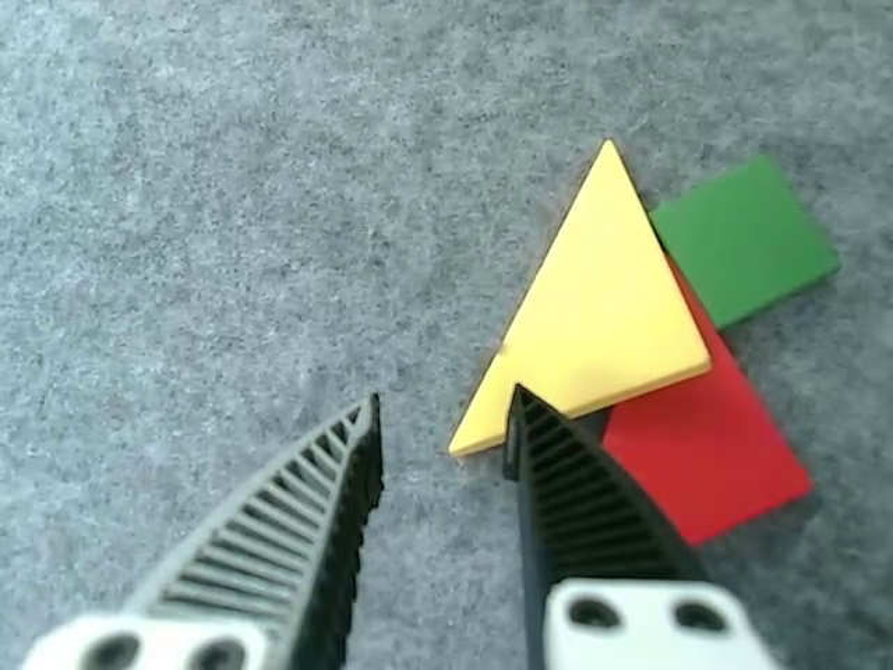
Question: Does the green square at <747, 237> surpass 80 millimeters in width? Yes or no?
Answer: no

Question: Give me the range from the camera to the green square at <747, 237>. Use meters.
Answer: 0.162 meters

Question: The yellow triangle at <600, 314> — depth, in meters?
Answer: 0.158 meters

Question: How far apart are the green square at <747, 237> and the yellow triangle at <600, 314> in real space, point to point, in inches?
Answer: 1.7 inches

